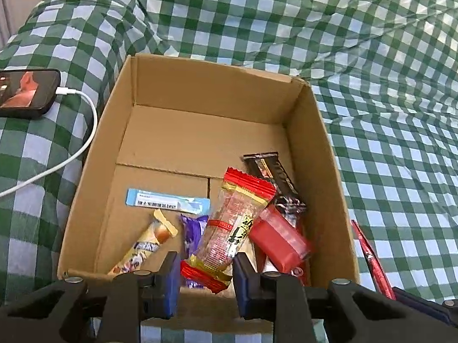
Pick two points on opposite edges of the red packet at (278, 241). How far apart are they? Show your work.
Real size ≈ 5.0 cm
Opposite edges: (264, 254), (295, 227)
Apparent size = √((295 - 264)² + (254 - 227)²) = 41 px
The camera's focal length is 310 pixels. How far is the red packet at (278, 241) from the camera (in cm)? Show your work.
Distance = focal length · real size / apparent size = 310 · 5.0 / 41 = 37.8 cm
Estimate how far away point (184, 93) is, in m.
0.499
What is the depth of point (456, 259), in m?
0.444
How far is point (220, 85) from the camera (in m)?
0.484
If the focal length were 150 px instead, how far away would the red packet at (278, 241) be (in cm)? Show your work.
Distance = focal length · real size / apparent size = 150 · 5.0 / 41 = 18.3 cm
